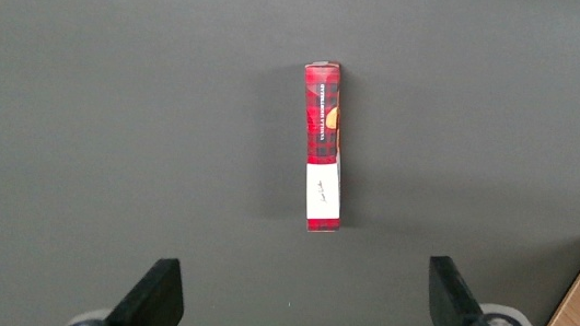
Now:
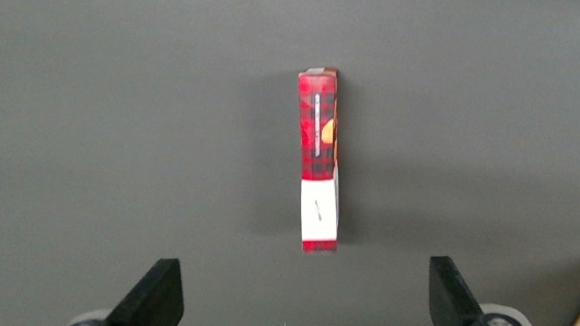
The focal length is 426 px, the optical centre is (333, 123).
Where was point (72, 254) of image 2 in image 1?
[90, 236]
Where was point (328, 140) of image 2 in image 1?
[332, 126]
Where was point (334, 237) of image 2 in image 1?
[337, 217]
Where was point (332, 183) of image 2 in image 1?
[335, 166]
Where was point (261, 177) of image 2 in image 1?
[268, 164]
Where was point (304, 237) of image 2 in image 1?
[309, 217]
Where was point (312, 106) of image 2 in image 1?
[317, 95]
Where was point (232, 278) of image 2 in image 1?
[240, 259]
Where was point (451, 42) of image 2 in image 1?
[445, 38]
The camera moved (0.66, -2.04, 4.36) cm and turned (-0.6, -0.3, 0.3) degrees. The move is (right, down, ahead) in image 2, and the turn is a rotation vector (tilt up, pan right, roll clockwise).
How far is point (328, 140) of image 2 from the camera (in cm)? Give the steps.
Same point in image 1: (332, 126)
Lens distortion: small
With the camera's turn undone = (332, 126) rotated by (0.6, 0.3, -0.3) degrees = (334, 122)
Parallax in y = 122 - 140 = -18 px
Pixels from centre = 122 - 123 = -1 px
Depth = (focal length * move down - pixels from centre * move ahead) / parallax = (426 * (-2.04) - (-1) * 4.36) / (-18) = (-869.04 - (-4.36)) / (-18) = -864.68 / (-18) = 48.0 cm
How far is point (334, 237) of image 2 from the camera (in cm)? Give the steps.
Same point in image 1: (337, 217)
Lens distortion: small
With the camera's turn undone = (337, 217) rotated by (0.6, 0.3, -0.3) degrees = (340, 212)
Parallax in y = 212 - 237 = -25 px
Pixels from centre = 212 - 123 = 89 px
Depth = (focal length * move down - pixels from centre * move ahead) / parallax = (426 * (-2.04) - 89 * 4.36) / (-25) = (-869.04 - 388.04) / (-25) = -1257.08 / (-25) = 50.3 cm
